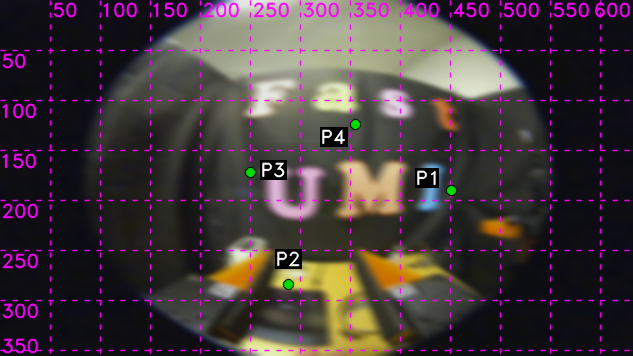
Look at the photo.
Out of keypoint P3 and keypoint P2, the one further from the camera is keypoint P3.
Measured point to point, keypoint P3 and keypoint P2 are 633 mm apart.
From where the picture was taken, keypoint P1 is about 690 mm away.
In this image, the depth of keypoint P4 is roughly 721 mm.
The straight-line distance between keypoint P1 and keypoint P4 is 718 mm.
